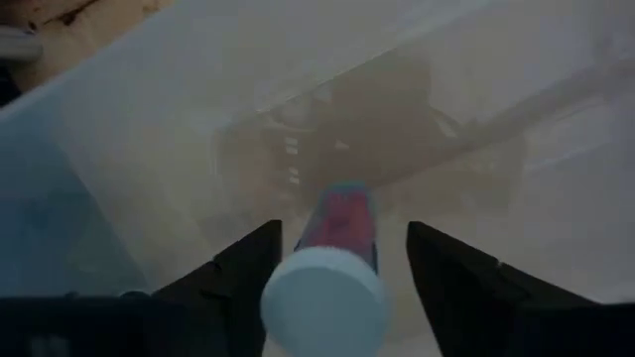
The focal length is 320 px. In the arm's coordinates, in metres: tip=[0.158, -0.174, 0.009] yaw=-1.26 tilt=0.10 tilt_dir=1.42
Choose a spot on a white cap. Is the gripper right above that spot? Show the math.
White cap: pixel (324, 299)
Going straight down, the gripper lands at: (349, 237)
Gap right in the image ≈ -0.004 m
Gap up in the image ≈ 0.008 m, ignoring height (the point only appears below the landing spot because of the viewpoint)
Image right, in the arm's axes = (cos(yaw), sin(yaw)) = (cos(-1.26), sin(-1.26)) = (0.306, -0.952)
Image up, in the arm's axes = (-sin(yaw), cos(yaw)) = (0.952, 0.306)
Move = gap right · image right + gap up · image up = -0.004 · (0.306, -0.952) + 0.008 · (0.952, 0.306) = (0.006, 0.006) m
New position = tip + move = (0.158, -0.174) + (0.006, 0.006) = (0.164, -0.168) m
Length of the move = √(0.006² + 0.006²) = 0.008 m
Lined up (within 0.02 m)? 0.008 < 0.02, so yes
